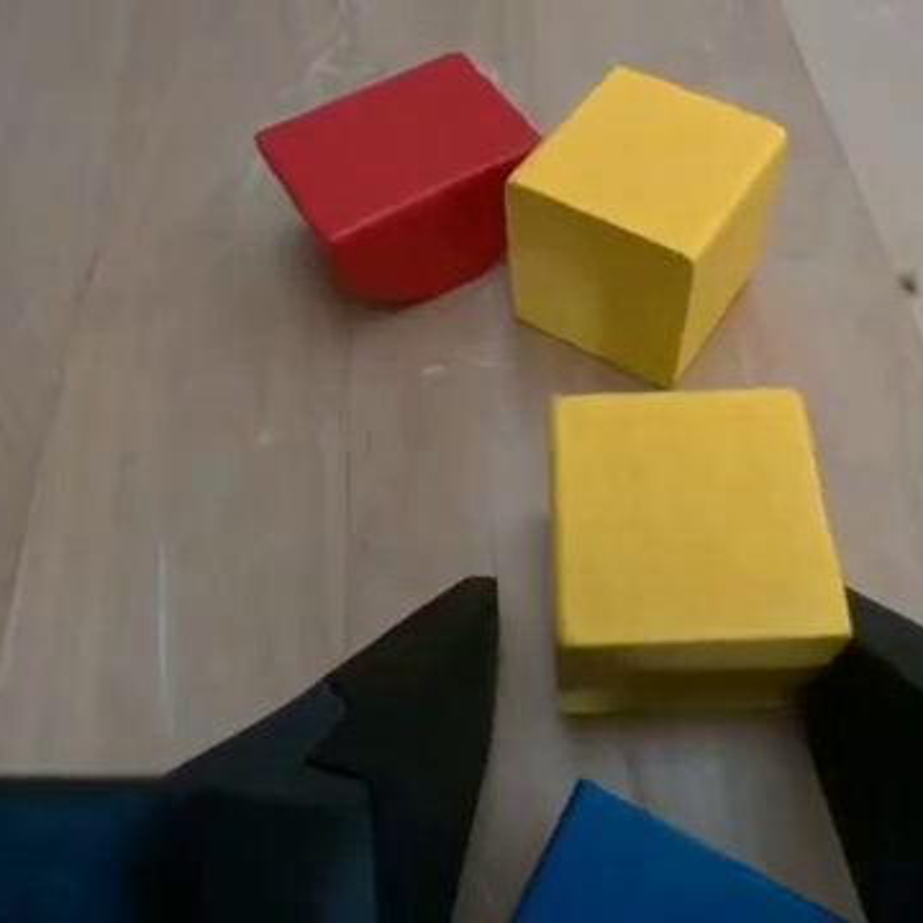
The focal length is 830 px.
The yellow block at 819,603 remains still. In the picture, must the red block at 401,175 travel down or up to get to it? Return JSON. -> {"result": "down"}
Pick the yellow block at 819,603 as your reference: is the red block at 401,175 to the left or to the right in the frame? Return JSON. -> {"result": "left"}
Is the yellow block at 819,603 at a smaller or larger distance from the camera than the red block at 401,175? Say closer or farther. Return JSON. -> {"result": "closer"}
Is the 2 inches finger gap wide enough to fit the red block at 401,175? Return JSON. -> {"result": true}
